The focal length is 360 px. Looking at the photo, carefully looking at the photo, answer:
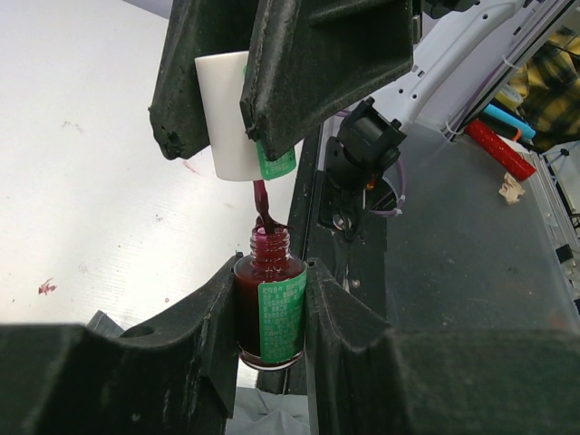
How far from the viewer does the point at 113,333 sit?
12.08 inches

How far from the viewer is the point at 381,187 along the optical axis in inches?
24.33

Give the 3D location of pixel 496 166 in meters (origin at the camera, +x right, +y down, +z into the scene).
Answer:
(0.465, -0.127, 0.802)

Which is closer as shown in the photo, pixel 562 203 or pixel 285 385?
pixel 285 385

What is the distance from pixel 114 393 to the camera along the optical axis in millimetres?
46

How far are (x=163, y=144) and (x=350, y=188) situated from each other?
0.49 metres

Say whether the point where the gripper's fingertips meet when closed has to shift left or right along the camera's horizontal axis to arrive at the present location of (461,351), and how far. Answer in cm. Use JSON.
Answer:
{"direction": "right", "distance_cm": 2.2}

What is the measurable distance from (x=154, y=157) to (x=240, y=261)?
422 mm

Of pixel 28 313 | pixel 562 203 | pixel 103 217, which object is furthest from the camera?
pixel 562 203

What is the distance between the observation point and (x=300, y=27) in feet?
0.26

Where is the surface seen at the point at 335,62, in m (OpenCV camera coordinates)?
(0.012, -0.045, 0.100)

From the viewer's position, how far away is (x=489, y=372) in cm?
3.2

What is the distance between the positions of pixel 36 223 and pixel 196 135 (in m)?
0.39

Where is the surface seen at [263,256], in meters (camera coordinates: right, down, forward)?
(-0.009, 0.011, 0.116)

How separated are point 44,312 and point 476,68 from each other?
0.81m

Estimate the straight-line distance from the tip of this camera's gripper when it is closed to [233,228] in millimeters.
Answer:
333

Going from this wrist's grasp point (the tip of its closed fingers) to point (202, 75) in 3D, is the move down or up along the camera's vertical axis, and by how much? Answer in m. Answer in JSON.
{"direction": "up", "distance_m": 0.054}

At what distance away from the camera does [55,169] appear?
0.43 m

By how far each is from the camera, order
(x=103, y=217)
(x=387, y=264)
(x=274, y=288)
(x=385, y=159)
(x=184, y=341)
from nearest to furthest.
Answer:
(x=184, y=341) → (x=274, y=288) → (x=103, y=217) → (x=385, y=159) → (x=387, y=264)

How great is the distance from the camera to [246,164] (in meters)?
0.09

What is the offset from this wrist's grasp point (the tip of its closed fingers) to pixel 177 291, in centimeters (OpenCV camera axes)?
(-12.4, 6.0, 25.2)

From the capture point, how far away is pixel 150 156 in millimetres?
493

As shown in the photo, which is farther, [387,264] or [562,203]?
[562,203]

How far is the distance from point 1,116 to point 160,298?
1.049 ft

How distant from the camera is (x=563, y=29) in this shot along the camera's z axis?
3.358 feet

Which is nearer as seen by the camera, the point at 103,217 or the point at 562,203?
the point at 103,217

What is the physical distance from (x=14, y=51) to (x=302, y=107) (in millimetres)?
633
